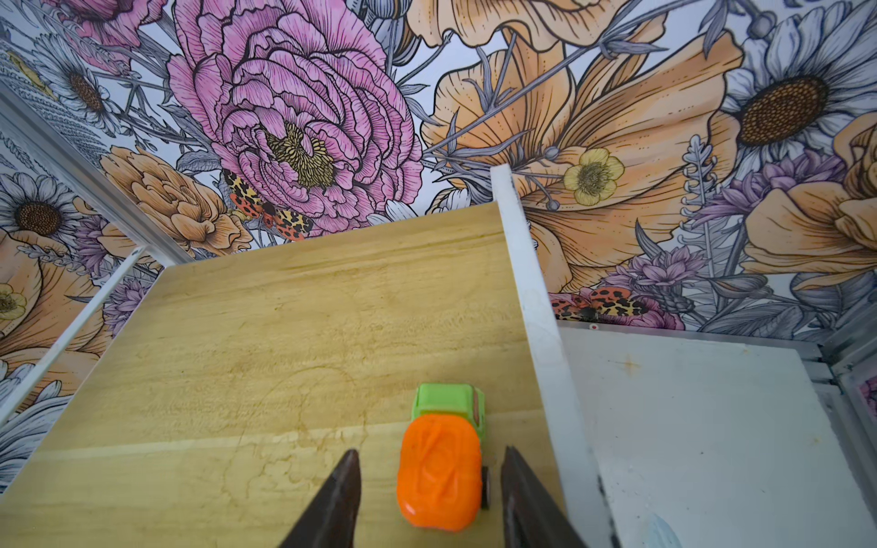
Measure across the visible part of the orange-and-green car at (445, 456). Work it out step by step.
True size ~ 2.5 cm
Edges: (400, 455), (482, 458)
Apparent size = sqrt((482 - 400)**2 + (458 - 455)**2) = 82 px
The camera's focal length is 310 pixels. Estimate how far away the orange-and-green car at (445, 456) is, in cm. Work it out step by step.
Depth = focal length * true size / apparent size = 310 * 2.5 / 82 = 9.5 cm
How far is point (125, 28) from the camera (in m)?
0.363
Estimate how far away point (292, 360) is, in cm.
17.3
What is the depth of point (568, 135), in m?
0.318
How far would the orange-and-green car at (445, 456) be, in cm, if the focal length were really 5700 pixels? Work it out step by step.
Depth = focal length * true size / apparent size = 5700 * 2.5 / 82 = 173.8 cm
